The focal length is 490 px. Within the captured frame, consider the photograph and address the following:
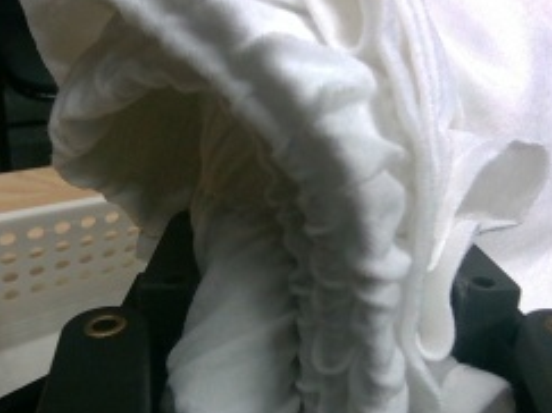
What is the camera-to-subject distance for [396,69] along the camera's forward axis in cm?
6.8

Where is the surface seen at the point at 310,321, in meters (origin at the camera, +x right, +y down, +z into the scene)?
(0.005, 0.016, 0.069)

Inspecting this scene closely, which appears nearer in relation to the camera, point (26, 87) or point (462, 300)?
point (462, 300)

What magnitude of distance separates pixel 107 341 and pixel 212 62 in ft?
0.14

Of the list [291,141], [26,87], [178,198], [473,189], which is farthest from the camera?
[26,87]

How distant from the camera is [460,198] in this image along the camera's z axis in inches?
3.17

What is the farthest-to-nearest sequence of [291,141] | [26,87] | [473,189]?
[26,87] → [473,189] → [291,141]

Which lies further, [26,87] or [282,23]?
[26,87]

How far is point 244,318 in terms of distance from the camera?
73 mm

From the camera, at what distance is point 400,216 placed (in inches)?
2.51

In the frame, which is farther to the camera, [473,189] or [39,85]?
[39,85]

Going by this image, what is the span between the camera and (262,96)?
2.49 inches

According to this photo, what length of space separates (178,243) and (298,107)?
4.2 centimetres

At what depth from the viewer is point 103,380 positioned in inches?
2.39

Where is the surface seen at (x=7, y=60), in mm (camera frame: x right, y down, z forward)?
(-448, -245, 819)

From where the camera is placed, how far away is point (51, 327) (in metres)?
0.30

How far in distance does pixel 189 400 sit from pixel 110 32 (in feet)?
0.19

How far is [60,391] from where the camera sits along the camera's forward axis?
5.9cm

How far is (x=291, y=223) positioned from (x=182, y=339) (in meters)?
0.02

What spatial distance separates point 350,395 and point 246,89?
0.04 meters

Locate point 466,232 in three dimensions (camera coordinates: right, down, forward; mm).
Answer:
(31, 4, 82)

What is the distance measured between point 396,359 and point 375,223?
19 millimetres

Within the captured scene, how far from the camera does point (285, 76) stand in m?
0.06
